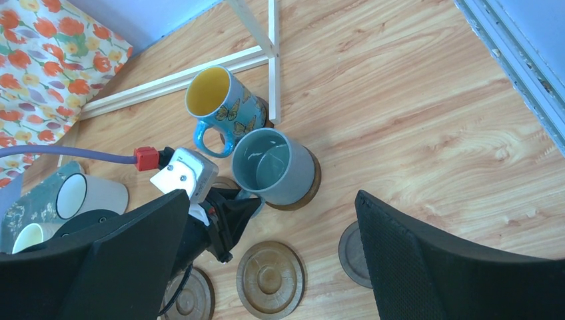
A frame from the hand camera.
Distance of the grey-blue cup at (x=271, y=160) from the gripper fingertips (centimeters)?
Estimated at 30.7cm.
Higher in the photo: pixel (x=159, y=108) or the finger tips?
In the photo, pixel (x=159, y=108) appears higher than the finger tips.
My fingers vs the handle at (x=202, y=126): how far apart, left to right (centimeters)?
It comes to 10.9cm left.
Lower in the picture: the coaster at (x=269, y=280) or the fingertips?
The coaster at (x=269, y=280) is lower in the picture.
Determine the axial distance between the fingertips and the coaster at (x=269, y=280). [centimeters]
It's 5.5cm.
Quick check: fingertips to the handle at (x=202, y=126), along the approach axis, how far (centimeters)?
Estimated 22.8cm.
